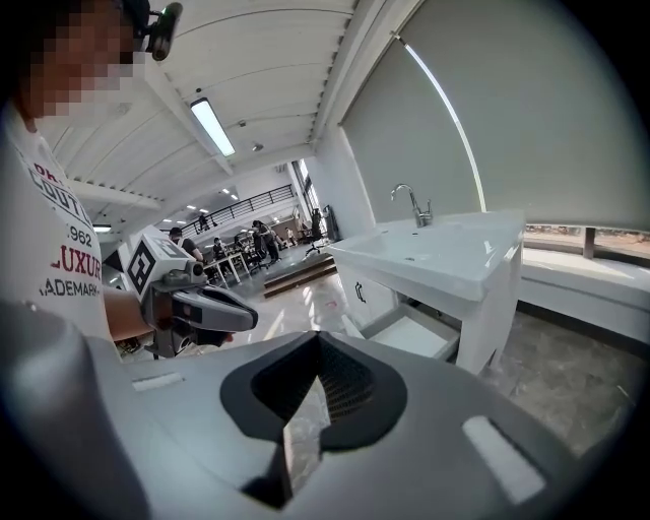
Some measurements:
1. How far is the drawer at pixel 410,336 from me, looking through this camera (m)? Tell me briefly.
About 0.46 meters from the camera.
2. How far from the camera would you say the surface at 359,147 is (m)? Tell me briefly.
Looks like 2.19 meters.
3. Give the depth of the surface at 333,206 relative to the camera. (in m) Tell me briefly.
Looks like 3.88 meters.
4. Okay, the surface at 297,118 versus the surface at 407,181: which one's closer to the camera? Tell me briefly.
Going with the surface at 407,181.
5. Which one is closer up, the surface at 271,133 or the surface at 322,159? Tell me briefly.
the surface at 271,133
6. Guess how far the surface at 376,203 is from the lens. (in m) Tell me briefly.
2.42 meters.
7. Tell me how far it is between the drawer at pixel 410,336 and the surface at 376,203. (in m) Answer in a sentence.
They're about 2.36 meters apart.
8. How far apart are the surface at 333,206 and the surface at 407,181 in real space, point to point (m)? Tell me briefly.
Roughly 2.43 meters in a straight line.
